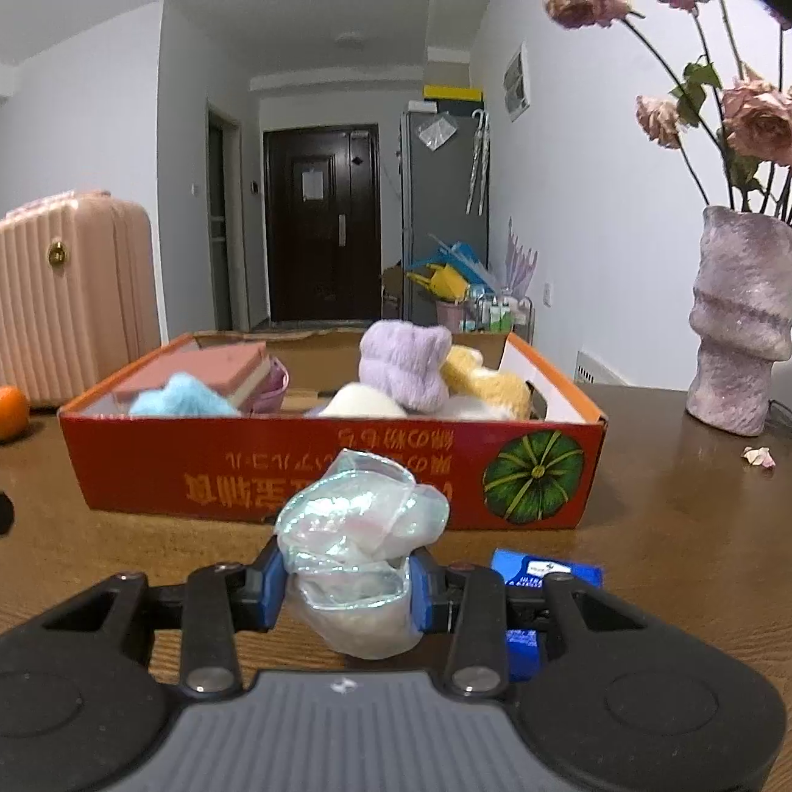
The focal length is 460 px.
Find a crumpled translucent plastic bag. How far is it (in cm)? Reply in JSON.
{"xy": [363, 524], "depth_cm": 12.5}
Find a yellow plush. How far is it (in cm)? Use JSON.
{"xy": [485, 378], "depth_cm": 32.1}
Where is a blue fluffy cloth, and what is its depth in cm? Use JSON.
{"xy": [180, 396], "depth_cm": 24.1}
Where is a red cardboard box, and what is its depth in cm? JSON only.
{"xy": [223, 463], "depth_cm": 24.8}
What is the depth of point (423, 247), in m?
2.722
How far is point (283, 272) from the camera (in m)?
4.604
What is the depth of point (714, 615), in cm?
16.8
